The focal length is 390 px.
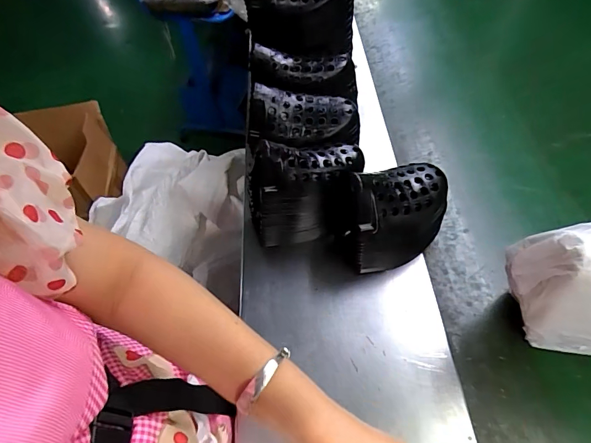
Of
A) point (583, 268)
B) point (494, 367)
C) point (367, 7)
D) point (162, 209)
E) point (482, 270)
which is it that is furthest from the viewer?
point (367, 7)

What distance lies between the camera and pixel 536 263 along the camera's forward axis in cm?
29.1

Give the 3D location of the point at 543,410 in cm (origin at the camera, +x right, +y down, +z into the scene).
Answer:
(26.0, 19.8, 40.5)

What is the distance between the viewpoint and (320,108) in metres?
0.512

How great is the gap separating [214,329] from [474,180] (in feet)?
1.523

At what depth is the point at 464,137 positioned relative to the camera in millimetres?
652

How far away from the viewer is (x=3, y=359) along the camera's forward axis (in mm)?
186

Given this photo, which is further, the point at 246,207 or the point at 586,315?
the point at 246,207

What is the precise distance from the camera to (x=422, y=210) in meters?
0.449

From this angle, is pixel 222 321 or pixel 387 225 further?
pixel 387 225

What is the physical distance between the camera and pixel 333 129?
51.0cm

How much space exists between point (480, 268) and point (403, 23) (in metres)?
0.719

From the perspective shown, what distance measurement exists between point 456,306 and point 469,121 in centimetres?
37.7

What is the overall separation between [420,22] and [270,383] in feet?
3.227

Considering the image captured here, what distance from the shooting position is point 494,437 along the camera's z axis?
393 millimetres

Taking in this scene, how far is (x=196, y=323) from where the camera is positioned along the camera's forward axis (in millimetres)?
304

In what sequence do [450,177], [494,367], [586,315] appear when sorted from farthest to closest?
[450,177], [494,367], [586,315]

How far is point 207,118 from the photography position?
5.340 ft

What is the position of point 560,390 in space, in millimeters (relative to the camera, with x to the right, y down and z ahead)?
(285, 181, 416)

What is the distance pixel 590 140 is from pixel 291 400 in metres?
0.656

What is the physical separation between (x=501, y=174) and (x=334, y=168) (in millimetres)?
308

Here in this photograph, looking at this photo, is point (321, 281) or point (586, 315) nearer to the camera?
point (586, 315)

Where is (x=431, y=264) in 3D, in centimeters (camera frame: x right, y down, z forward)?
(18.2, 5.7, 51.7)
